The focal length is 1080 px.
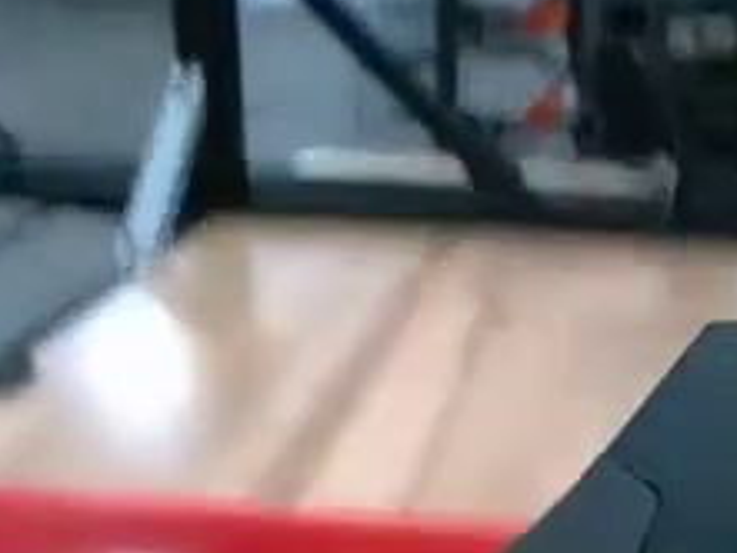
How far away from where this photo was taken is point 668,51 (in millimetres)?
482

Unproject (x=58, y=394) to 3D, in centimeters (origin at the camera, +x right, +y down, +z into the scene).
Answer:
(-13.9, 5.4, 56.5)

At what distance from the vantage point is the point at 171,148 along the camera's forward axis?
0.760 m

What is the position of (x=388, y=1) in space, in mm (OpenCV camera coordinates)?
(58, -706, 2776)

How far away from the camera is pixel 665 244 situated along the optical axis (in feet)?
2.388

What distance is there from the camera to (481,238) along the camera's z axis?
2.488 ft

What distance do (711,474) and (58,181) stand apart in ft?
2.790

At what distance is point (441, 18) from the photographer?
275.8 cm

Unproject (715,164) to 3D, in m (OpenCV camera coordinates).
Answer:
(0.240, -0.077, 0.718)

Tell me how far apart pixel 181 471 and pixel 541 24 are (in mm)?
2481

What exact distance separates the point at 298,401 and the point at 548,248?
0.253 metres

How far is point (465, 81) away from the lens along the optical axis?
112.49 inches

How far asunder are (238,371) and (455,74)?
2.325 metres

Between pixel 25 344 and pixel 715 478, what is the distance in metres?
0.587

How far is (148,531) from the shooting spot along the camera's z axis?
424mm

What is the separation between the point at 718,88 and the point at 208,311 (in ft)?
1.052

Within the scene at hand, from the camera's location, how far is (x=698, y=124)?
0.721 metres

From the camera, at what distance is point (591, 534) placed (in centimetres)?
6.4
